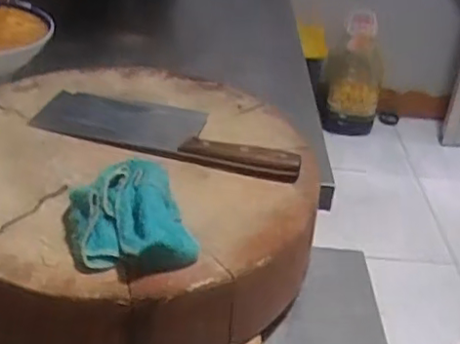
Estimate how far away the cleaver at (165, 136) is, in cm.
71.4
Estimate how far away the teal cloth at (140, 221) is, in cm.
54.7
